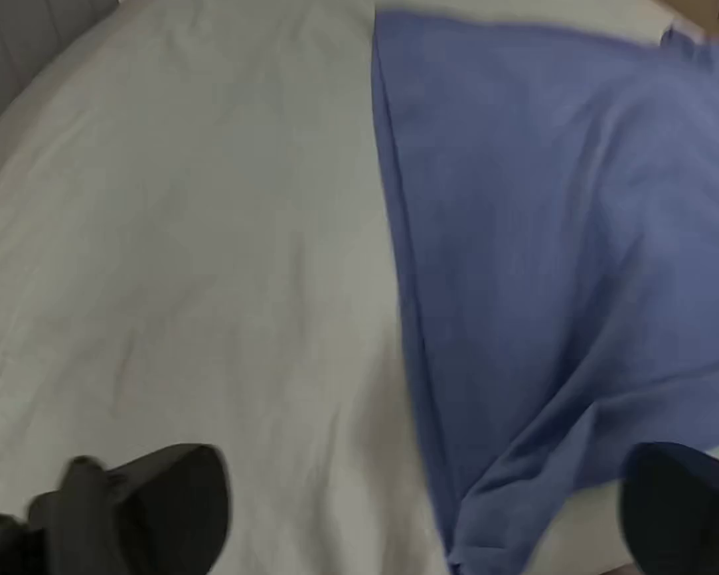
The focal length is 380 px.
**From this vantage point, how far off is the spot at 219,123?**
27.6 cm

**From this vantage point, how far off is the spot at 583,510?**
12.8 cm

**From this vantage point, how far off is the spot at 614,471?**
13.3 cm

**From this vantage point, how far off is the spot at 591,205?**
20.5 cm

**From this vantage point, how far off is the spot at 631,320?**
16.5 cm

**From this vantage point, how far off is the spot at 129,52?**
41.2 cm

